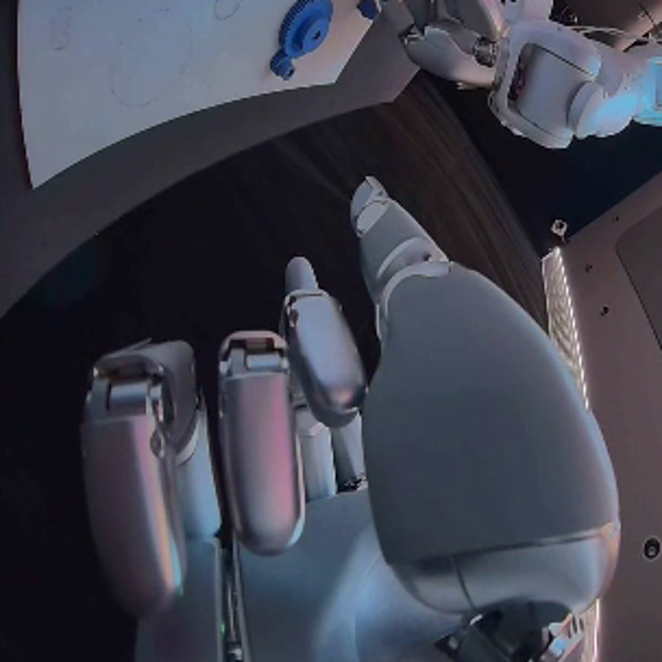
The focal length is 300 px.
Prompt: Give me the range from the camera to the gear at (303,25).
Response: 21.5 cm

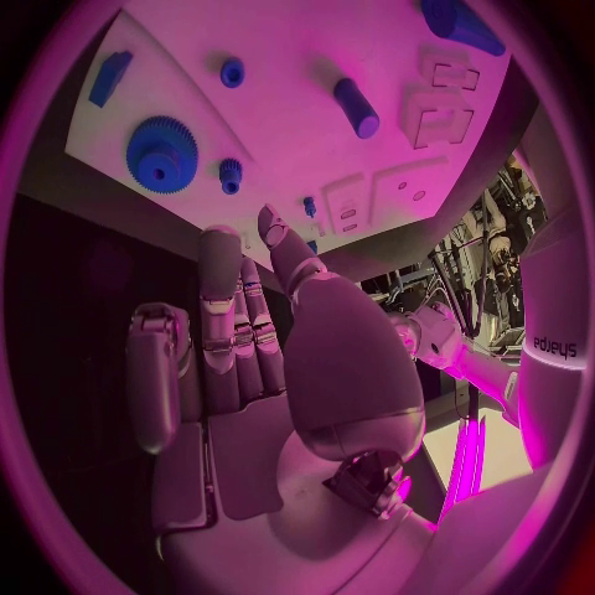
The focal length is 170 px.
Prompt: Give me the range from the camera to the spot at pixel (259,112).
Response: 8.6 cm

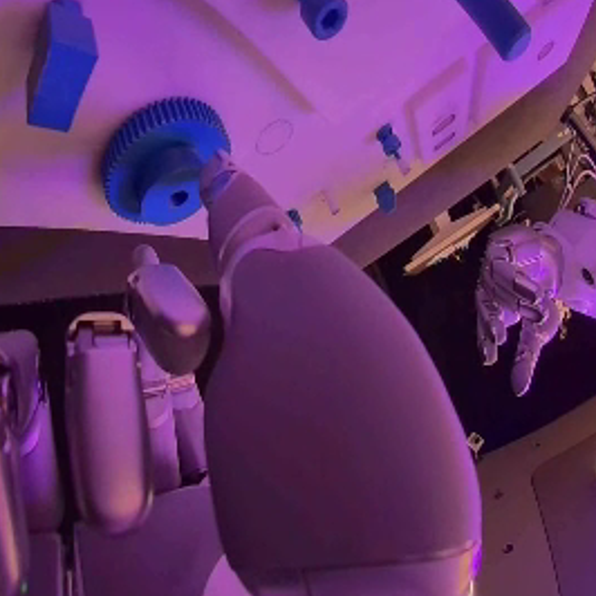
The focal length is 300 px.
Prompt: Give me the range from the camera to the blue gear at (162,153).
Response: 10.3 cm

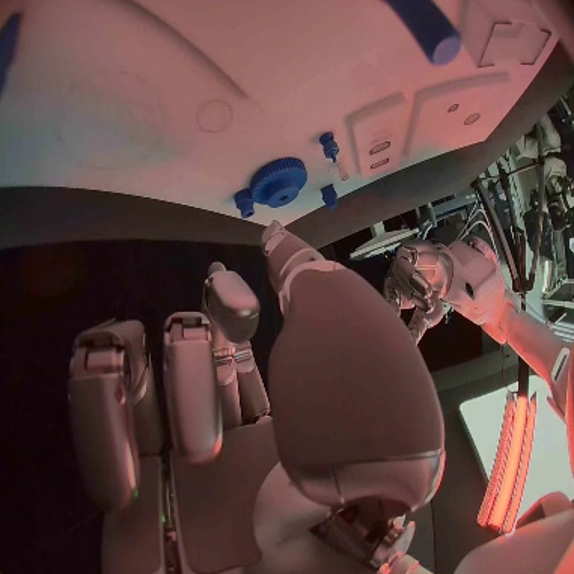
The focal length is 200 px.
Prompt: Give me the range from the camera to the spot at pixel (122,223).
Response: 16.3 cm

